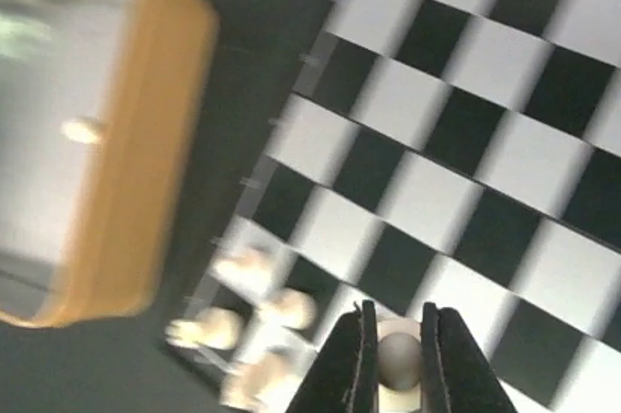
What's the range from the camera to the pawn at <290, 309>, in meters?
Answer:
That's 0.251 meters.
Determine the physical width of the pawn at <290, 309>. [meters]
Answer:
Looks like 0.015 meters.
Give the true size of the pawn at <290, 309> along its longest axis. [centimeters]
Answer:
Around 2.2 centimeters long.
